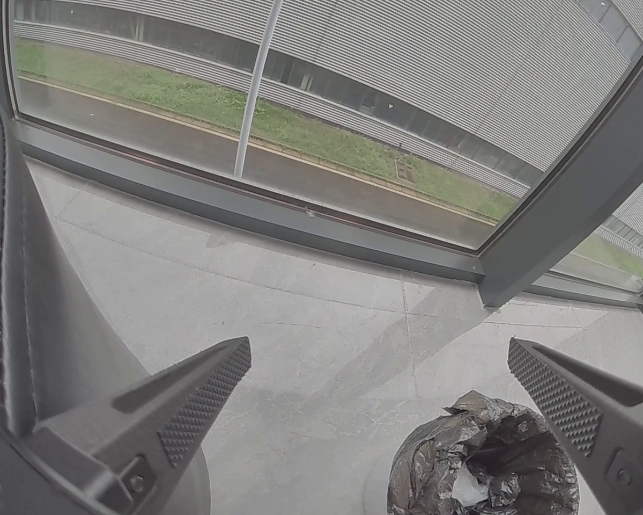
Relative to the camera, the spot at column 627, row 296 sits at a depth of 77.9 centimetres.
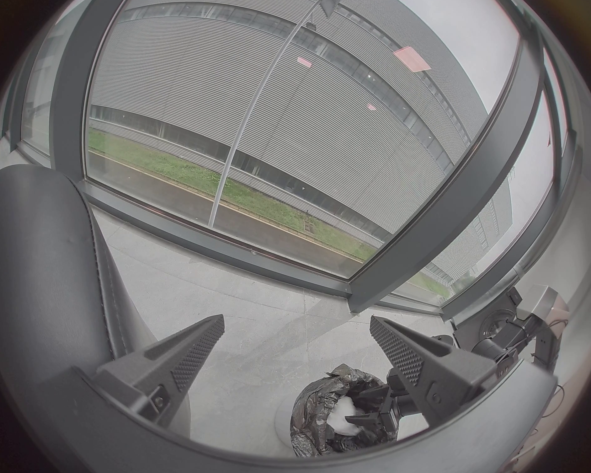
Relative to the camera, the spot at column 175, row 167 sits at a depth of 38.4 centimetres.
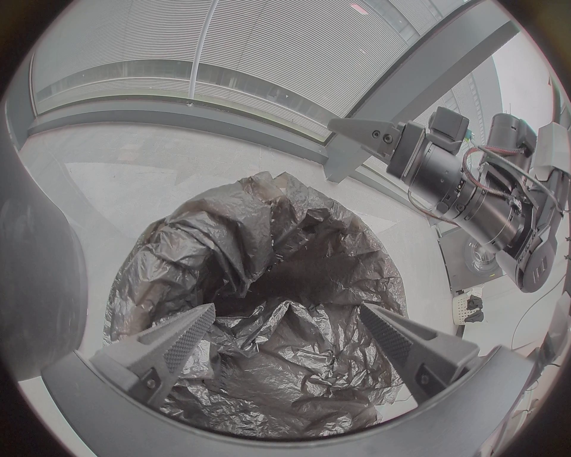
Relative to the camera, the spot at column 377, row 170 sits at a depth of 60.8 centimetres.
